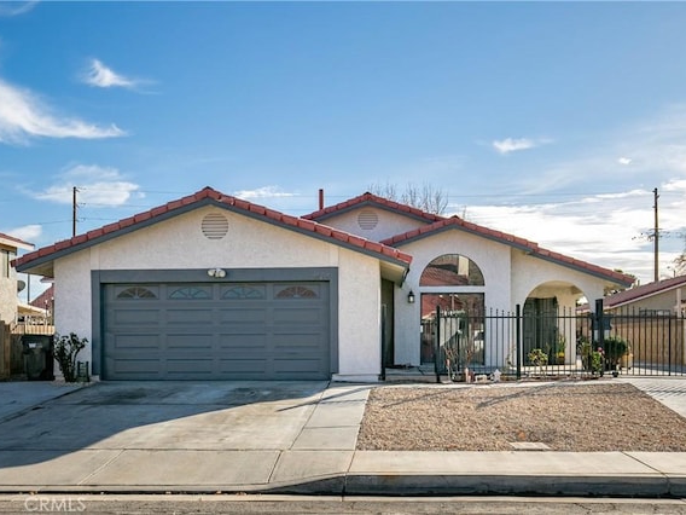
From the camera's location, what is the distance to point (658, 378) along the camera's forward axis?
15310mm

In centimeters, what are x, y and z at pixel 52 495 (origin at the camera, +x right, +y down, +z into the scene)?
(-337, 276, 788)

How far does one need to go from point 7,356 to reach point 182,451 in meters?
9.81

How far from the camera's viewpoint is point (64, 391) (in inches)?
554

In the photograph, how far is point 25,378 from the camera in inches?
642

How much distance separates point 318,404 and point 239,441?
2766mm

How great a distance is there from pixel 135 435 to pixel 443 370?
8.23 m

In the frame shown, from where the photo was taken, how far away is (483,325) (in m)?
19.4

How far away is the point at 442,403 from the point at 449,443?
2621mm

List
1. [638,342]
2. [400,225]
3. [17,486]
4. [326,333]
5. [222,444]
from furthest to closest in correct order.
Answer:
1. [638,342]
2. [400,225]
3. [326,333]
4. [222,444]
5. [17,486]

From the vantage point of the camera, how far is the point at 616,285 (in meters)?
19.9

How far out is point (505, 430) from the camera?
10.5 metres

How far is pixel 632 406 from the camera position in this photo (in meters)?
12.1

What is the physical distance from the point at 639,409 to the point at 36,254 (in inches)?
503

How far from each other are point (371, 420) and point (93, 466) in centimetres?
436

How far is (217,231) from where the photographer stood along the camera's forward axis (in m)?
15.5

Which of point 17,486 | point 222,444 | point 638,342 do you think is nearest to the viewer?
point 17,486

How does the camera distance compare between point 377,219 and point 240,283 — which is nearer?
point 240,283

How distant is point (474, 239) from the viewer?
19.5m

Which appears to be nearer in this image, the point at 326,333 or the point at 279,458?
the point at 279,458

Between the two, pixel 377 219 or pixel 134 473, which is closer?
pixel 134 473

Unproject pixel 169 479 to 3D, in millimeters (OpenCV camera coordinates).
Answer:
(-2121, 2712, 8319)

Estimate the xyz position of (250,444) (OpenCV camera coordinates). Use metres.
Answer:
(-1.34, 2.70, 9.84)
